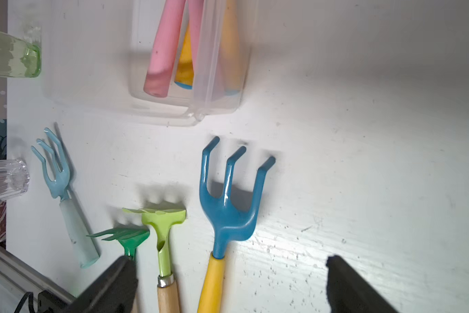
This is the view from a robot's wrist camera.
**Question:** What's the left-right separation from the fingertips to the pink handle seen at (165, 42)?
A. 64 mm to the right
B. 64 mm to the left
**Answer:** B

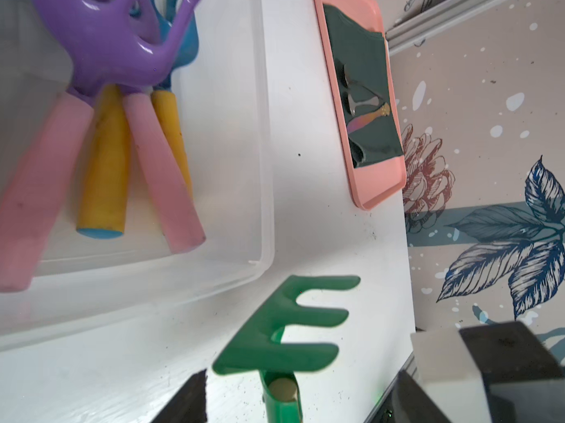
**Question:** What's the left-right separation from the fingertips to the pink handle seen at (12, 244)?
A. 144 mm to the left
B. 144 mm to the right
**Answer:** A

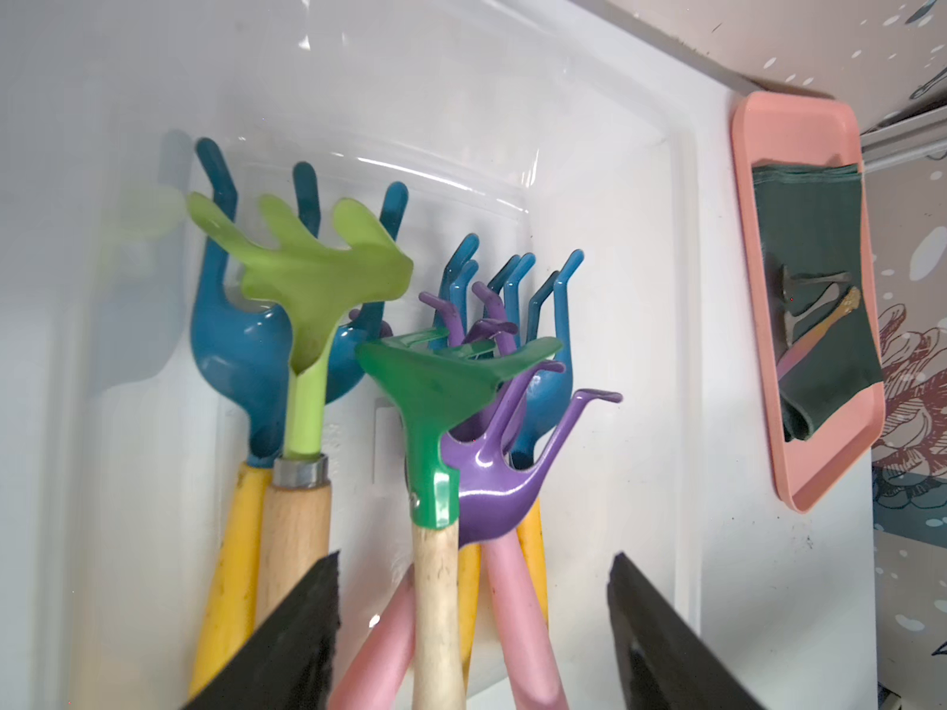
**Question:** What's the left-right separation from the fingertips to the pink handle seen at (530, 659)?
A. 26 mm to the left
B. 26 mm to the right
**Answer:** B

